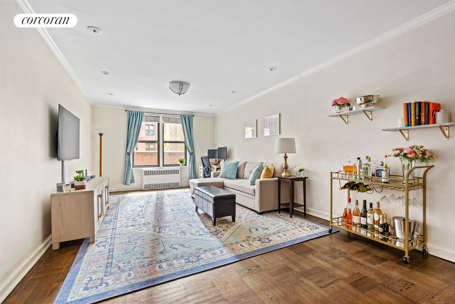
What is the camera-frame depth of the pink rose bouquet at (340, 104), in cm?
305.3
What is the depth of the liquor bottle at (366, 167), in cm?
259.8
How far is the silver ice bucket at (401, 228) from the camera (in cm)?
230.1
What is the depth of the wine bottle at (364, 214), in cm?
265.0
